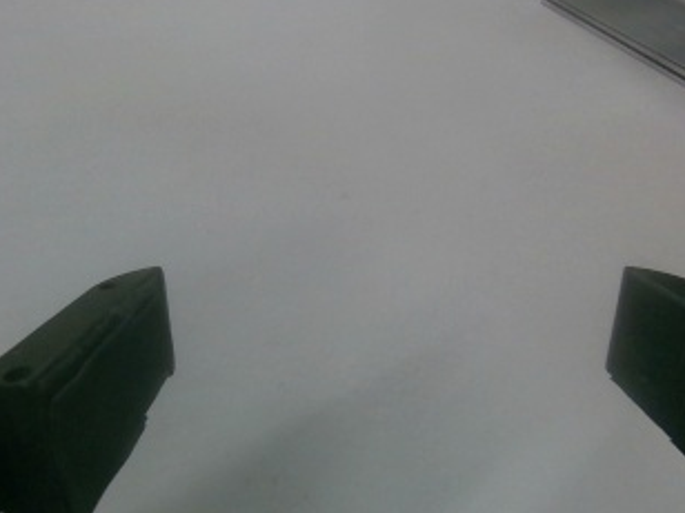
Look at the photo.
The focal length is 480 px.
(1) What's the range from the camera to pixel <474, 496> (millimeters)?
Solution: Approx. 139 mm
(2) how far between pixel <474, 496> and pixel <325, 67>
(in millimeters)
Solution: Approx. 238 mm
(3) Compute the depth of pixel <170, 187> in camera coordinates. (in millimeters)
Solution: Approx. 203 mm
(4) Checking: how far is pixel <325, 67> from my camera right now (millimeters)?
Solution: Approx. 285 mm
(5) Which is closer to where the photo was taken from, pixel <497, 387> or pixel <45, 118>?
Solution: Pixel <497, 387>
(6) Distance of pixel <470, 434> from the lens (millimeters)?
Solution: Approx. 152 mm
